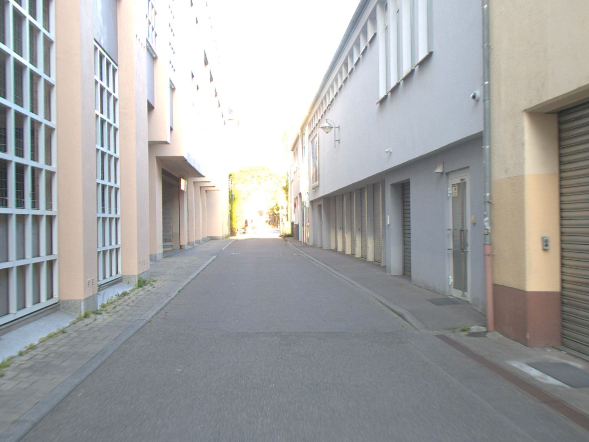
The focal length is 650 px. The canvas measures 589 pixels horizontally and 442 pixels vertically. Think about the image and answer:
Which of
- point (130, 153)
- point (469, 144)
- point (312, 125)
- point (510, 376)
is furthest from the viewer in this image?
point (312, 125)

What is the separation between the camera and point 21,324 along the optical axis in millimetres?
7889

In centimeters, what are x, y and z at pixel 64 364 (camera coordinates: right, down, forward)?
(-235, 140, 668)

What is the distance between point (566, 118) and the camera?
7693 mm

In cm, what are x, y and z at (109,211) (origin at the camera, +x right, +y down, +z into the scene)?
(-364, -17, 1282)

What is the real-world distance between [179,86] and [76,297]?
1511 cm

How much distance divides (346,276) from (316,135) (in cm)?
1754

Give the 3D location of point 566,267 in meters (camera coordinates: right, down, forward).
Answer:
(3.26, 0.53, 7.68)

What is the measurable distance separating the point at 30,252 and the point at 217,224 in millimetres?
44088

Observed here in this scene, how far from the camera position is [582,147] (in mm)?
7764

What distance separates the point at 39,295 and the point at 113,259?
14.4 feet

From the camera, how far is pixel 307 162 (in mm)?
40924

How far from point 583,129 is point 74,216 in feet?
23.1

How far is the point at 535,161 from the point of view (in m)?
8.08

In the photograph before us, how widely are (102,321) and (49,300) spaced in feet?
2.59

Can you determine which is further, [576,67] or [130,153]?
[130,153]

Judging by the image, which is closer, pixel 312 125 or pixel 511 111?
pixel 511 111

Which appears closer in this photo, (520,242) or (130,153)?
(520,242)

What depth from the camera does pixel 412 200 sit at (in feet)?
48.6

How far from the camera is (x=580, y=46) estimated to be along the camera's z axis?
22.1 ft

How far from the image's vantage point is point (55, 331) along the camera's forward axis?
27.2 ft

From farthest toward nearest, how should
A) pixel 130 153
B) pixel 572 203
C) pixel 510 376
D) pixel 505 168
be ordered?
pixel 130 153, pixel 505 168, pixel 572 203, pixel 510 376

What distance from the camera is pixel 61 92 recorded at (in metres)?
9.57
